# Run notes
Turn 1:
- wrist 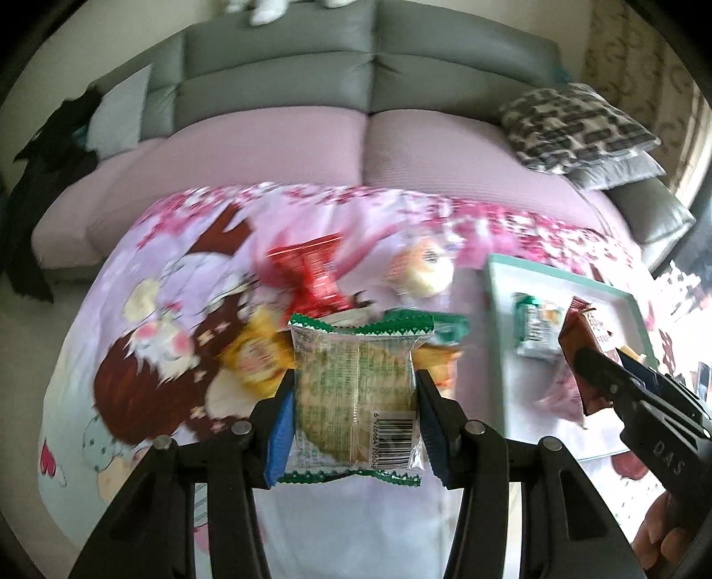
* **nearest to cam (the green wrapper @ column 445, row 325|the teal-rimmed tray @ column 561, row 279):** green wrapper
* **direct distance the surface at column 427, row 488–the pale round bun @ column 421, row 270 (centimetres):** 19.7
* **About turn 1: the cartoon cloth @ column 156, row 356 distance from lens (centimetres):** 22.8
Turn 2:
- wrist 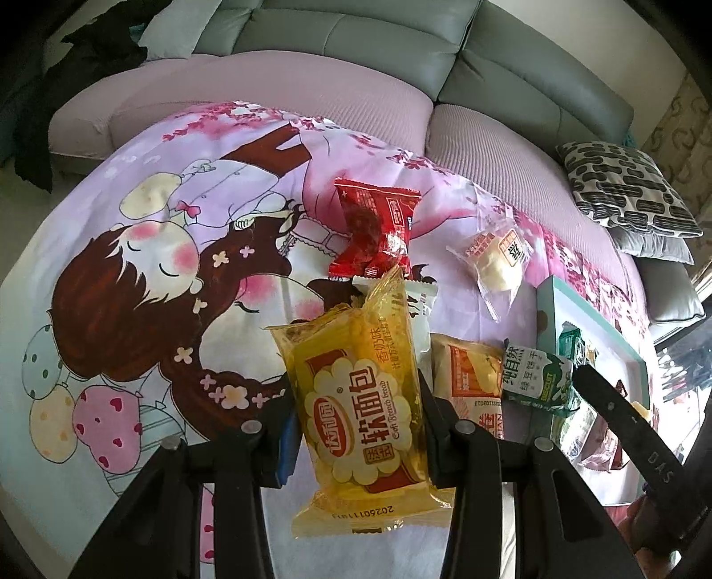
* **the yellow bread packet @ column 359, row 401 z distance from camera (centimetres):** 8.8
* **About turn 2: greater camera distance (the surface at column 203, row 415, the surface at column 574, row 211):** surface at column 574, row 211
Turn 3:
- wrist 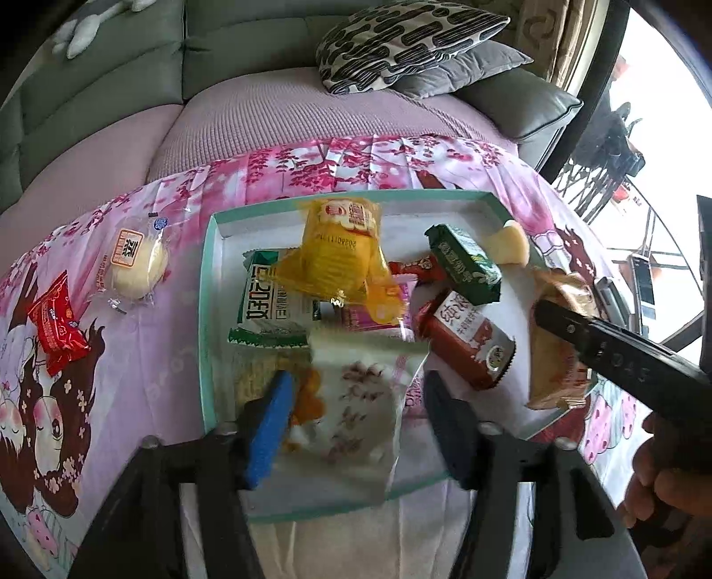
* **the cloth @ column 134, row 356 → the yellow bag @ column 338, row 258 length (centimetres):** 18.4
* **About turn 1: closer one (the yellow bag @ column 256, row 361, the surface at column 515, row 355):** yellow bag @ column 256, row 361
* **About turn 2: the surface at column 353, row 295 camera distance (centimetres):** 20.3
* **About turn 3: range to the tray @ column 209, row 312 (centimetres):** 17.6
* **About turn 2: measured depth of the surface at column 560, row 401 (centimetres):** 14.3
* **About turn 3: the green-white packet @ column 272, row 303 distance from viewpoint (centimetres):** 17.1
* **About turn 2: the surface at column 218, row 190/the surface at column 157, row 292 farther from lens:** surface at column 218, row 190
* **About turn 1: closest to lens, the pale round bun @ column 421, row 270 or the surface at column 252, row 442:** surface at column 252, row 442
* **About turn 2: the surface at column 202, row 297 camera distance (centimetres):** 17.1
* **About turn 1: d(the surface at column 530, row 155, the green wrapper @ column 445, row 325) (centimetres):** 55.1
